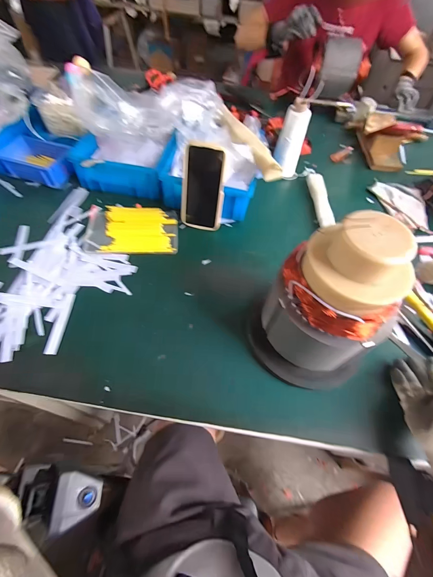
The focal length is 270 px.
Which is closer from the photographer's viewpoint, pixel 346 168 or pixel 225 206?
pixel 225 206

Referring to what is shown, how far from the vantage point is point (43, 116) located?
631mm

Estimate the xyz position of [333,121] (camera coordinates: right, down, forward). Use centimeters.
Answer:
(40.3, -57.4, 91.7)

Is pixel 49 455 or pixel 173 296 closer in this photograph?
pixel 173 296

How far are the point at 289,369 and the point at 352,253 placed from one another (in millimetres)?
236

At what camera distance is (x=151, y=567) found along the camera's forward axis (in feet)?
1.297

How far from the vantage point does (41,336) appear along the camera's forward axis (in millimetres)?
440

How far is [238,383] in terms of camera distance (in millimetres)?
443

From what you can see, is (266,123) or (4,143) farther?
(266,123)

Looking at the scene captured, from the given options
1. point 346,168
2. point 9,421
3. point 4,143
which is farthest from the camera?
point 9,421

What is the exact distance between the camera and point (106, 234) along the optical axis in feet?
1.847

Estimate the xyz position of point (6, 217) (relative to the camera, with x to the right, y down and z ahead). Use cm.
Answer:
(-54.5, -18.5, 69.5)

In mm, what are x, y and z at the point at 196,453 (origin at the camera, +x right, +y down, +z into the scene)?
(-39, 329, 533)

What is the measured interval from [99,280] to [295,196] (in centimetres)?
56.5

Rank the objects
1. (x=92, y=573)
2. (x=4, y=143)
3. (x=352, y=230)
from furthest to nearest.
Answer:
(x=4, y=143) → (x=92, y=573) → (x=352, y=230)

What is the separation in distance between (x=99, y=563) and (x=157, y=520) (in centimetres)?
13.0

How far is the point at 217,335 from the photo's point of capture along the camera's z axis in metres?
0.459

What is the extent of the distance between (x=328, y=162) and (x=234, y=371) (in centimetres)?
69.7

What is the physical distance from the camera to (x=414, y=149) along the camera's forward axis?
87.5 cm

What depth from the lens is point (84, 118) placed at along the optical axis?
22.05 inches

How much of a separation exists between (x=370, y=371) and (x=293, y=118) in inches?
22.42

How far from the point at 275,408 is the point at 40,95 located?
0.861 metres

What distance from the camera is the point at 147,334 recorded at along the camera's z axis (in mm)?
447
